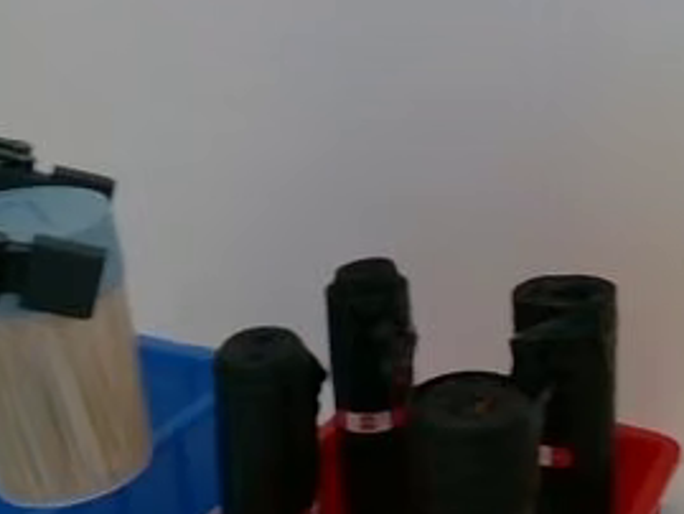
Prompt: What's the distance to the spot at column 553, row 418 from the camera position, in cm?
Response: ~43.4 centimetres.

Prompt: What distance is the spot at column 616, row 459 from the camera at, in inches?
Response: ~19.5 inches.

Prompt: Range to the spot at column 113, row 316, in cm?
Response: ~28.4 centimetres.

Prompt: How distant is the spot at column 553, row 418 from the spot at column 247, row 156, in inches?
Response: ~13.1 inches.

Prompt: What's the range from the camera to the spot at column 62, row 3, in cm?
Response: ~73.4 centimetres.

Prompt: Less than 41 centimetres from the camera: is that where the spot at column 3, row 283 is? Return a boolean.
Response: True

